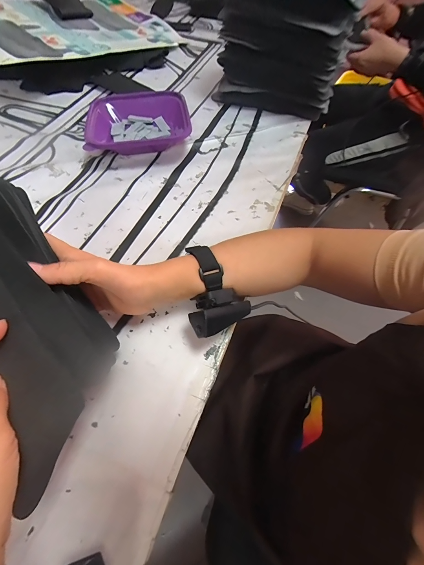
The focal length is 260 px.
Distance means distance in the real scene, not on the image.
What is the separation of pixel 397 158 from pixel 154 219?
85.8 centimetres

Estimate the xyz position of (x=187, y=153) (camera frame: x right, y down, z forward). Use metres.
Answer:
(-0.046, -0.244, 0.487)

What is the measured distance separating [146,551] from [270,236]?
333 millimetres

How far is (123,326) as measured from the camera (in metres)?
0.315

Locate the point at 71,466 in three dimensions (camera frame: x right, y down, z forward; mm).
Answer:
(-134, 176, 245)

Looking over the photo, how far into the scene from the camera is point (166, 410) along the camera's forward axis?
270 mm

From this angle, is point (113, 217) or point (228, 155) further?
point (228, 155)

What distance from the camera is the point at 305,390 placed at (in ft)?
1.186

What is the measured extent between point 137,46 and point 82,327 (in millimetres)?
718

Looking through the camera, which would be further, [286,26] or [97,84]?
[97,84]

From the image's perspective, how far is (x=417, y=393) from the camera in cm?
20.6

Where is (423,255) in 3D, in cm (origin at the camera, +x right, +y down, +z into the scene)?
(19.0, -2.5, 23.1)

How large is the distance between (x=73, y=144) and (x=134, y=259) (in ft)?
0.967

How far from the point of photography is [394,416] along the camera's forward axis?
0.702ft

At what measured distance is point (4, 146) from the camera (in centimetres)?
47.3

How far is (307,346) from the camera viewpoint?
0.433 metres

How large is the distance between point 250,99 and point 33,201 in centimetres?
45.2

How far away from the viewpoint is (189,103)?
559 millimetres

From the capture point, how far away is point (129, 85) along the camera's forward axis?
57.2 cm

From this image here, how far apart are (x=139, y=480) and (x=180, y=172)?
44.4cm

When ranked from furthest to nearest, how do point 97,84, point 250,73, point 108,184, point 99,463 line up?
point 97,84 > point 250,73 > point 108,184 > point 99,463

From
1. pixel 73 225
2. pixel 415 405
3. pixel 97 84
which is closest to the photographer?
pixel 415 405

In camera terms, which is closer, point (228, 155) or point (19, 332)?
point (19, 332)
